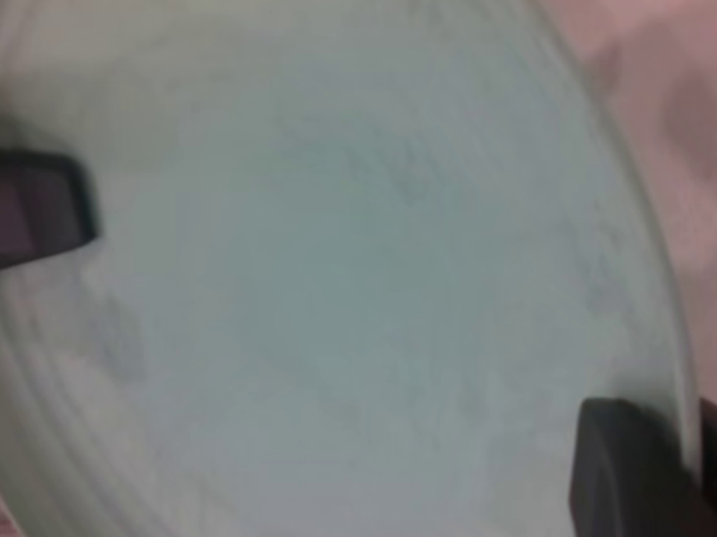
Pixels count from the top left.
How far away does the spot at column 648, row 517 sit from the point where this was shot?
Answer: It's 0.09 m away.
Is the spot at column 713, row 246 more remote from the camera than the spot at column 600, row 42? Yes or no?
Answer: no
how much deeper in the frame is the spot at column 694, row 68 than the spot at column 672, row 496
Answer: By about 0.12 m.
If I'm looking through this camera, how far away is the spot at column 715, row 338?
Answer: I'd estimate 0.21 m.
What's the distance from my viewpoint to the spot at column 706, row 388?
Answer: The camera is 0.21 m from the spot at column 706, row 388.
